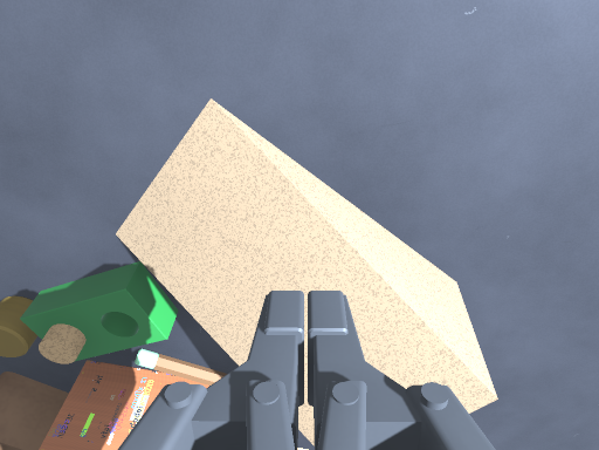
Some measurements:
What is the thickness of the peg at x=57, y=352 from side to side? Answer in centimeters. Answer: ~2.0 centimeters.
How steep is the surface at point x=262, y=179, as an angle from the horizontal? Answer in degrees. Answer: ~24 degrees.
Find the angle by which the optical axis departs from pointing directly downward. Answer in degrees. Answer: ~36 degrees.
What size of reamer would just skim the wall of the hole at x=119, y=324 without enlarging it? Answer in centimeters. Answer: ~2.0 centimeters.
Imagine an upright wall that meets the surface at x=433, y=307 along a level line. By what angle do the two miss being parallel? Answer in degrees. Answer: ~0 degrees.
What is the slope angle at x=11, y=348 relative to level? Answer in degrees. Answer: ~0 degrees.
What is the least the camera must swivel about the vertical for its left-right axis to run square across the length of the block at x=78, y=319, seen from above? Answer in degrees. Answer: ~64 degrees.
